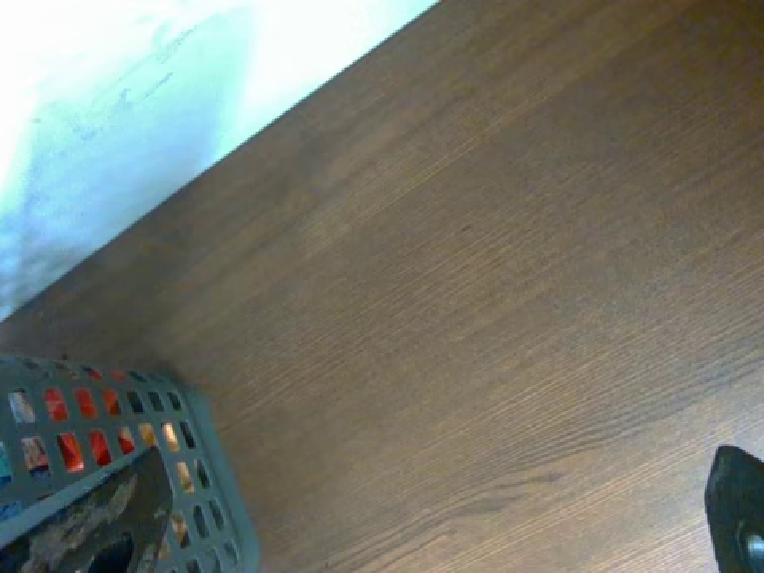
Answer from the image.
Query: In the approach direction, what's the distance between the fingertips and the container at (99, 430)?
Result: 21.2 cm
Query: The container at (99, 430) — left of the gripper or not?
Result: yes
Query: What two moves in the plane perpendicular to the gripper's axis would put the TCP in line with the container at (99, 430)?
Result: left 24.5 cm, then down 17.3 cm
